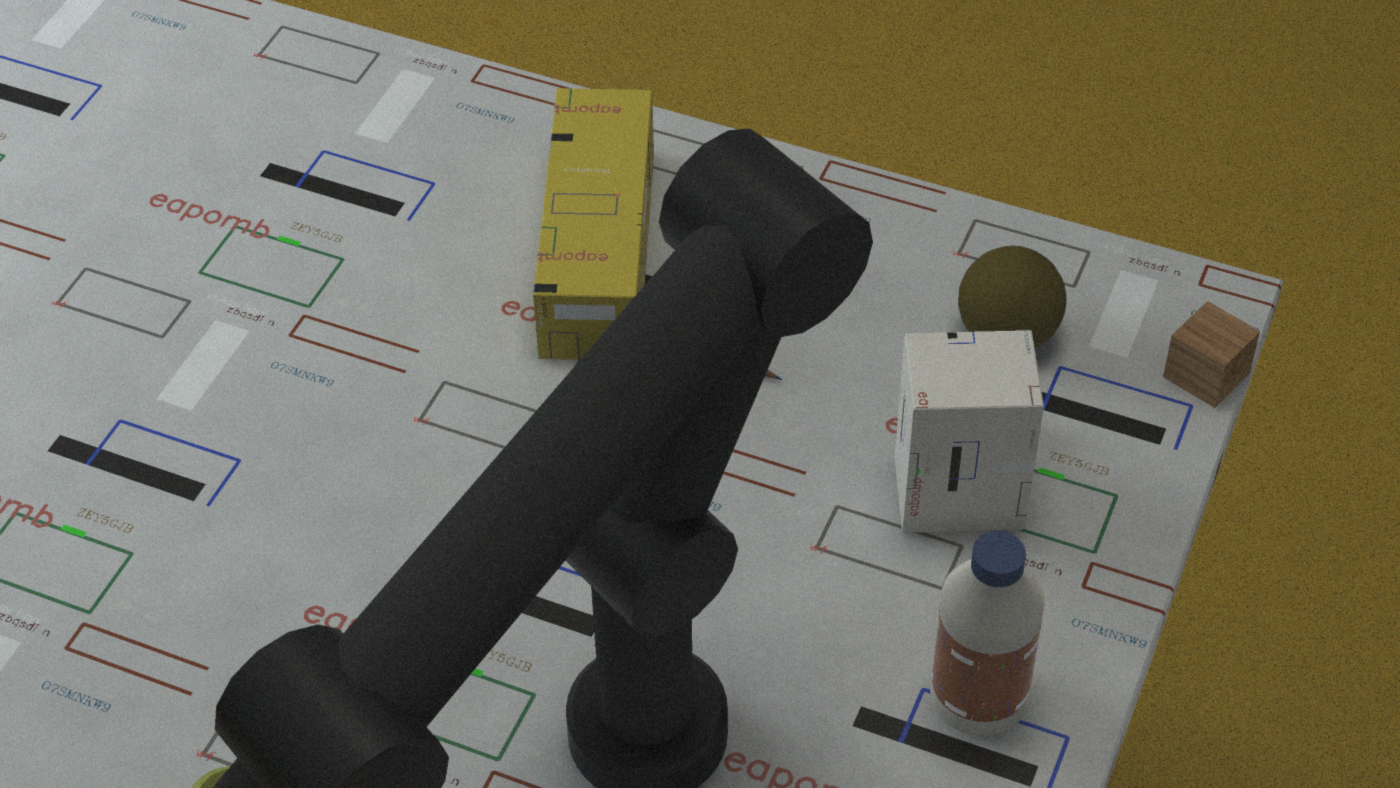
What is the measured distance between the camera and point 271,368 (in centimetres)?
163.1

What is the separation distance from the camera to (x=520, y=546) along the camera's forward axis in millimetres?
1088

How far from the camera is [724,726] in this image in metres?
1.40

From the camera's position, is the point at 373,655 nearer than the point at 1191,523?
Yes

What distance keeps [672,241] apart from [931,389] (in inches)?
12.06

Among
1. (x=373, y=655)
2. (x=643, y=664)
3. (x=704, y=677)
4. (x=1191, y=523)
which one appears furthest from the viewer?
(x=1191, y=523)

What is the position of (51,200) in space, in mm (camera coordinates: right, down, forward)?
(-471, -140, 1740)

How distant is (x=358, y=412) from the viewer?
160.4 centimetres

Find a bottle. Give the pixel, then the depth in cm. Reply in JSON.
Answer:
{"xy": [987, 638], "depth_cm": 135.9}

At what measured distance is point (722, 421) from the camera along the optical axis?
1.22 m

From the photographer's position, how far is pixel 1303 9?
3045 millimetres

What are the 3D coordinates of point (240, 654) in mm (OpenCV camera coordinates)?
(-283, 160, 1476)

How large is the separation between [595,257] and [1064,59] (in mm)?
1509

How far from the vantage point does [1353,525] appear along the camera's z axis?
2.50 metres

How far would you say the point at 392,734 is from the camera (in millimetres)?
1034

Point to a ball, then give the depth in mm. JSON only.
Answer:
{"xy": [1013, 293], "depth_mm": 1582}

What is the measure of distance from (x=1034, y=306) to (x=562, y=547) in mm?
571

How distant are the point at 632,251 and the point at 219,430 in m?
0.30

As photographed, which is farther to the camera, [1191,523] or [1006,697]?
[1191,523]
